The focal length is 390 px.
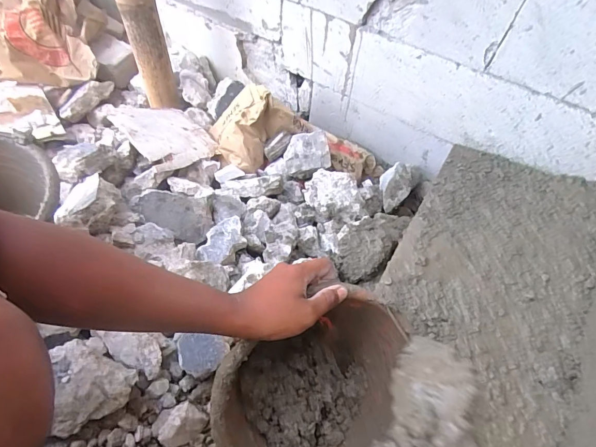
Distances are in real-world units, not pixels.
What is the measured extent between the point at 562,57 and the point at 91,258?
0.877 meters

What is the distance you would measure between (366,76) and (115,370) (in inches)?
34.96

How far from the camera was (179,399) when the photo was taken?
563mm

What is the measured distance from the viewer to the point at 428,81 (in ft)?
3.090

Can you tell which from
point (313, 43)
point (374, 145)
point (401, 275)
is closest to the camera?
point (401, 275)

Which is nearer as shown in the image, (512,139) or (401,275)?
(401,275)

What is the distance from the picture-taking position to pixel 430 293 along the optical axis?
0.717m

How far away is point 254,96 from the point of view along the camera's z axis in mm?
972

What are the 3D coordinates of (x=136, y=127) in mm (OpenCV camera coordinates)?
(-397, -237, 916)

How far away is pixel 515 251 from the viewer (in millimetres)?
789

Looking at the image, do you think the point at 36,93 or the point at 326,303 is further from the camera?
the point at 36,93

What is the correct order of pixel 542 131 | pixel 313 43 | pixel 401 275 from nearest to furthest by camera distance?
1. pixel 401 275
2. pixel 542 131
3. pixel 313 43

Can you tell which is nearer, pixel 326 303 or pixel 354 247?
pixel 326 303

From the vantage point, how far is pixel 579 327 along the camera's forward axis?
0.708 metres

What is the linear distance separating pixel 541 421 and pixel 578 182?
1.796ft

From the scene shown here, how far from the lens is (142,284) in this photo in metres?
0.341

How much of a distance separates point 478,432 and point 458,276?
1.397 ft

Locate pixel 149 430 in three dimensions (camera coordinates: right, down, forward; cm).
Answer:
(-19.9, 27.7, 50.6)

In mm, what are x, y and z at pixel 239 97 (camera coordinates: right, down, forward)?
(-155, -328, 989)

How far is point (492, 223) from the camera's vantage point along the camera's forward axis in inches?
32.68

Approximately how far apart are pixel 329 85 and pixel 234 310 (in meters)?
0.903

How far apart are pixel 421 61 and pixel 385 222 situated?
15.02 inches

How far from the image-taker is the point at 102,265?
327 millimetres
